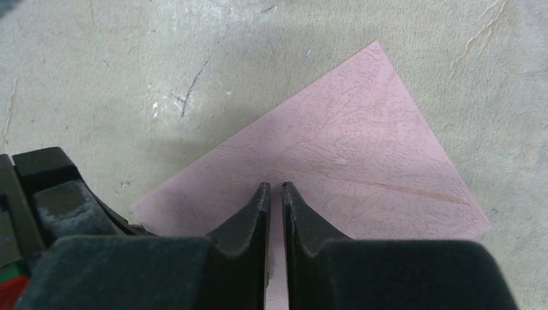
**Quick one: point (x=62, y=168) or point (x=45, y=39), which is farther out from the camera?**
point (x=45, y=39)

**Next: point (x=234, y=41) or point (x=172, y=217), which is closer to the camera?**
point (x=234, y=41)

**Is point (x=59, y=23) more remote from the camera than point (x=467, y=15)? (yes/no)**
yes

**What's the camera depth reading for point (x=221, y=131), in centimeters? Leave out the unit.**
15.3

